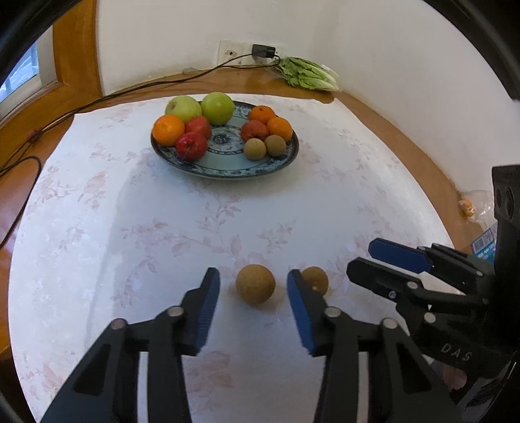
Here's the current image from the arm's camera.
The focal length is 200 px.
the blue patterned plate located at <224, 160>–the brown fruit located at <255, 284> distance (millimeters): 135
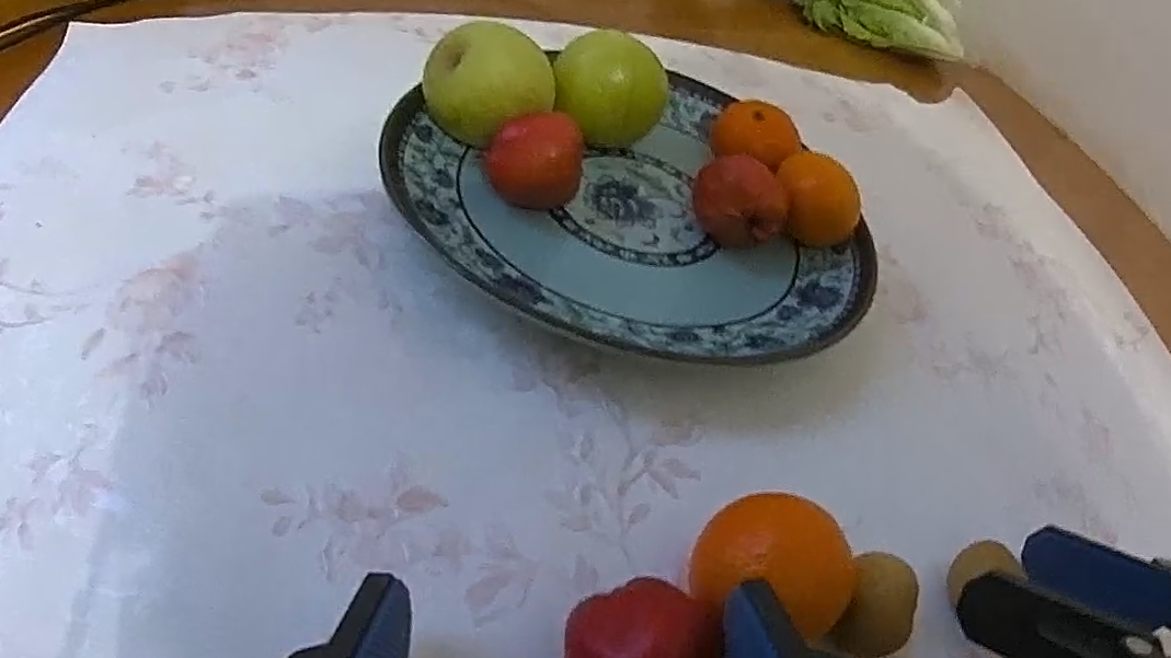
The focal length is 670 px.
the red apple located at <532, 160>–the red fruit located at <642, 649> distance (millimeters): 143
